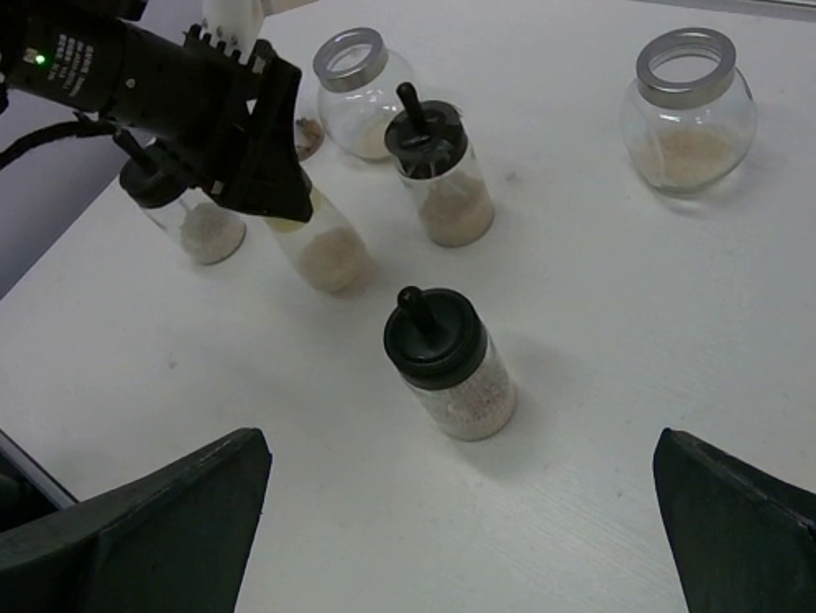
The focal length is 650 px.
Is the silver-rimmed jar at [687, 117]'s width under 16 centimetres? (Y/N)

Y

